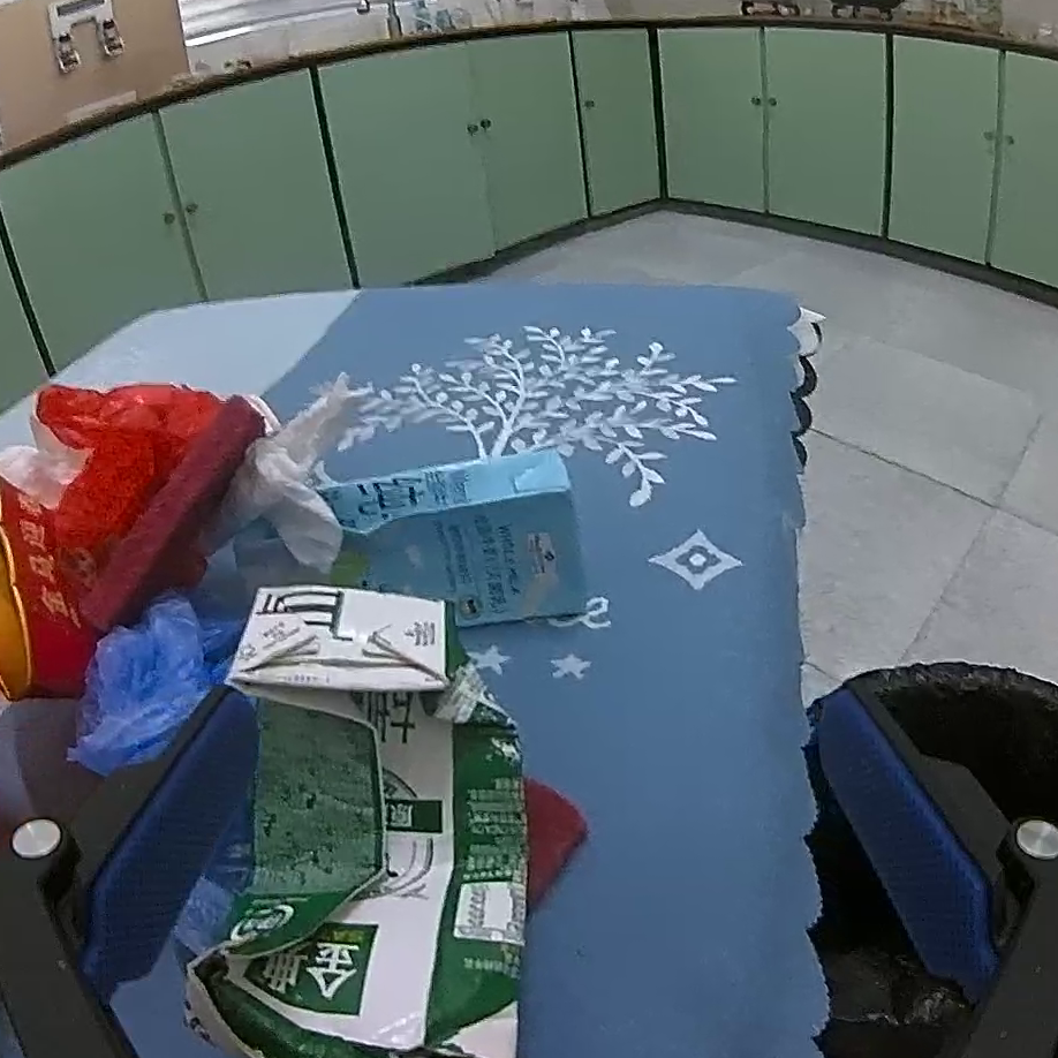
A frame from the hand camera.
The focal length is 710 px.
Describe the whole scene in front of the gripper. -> A table with a blue cloth printed with a white tree and stars holds a cluster of litter, including crumpled plastic bags, a light blue milk carton, a green and white carton and a red container. A black-lined opening sits beside the table at the lower right. Green cabinets line the walls behind it, above a pale tiled floor.
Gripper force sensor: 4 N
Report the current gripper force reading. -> 4 N
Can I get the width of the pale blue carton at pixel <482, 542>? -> 0.07 meters
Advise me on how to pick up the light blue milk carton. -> Grip it gently across its narrow sides so the thin cardboard doesn't get crushed.
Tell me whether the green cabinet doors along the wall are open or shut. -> The green cabinet doors are shut.
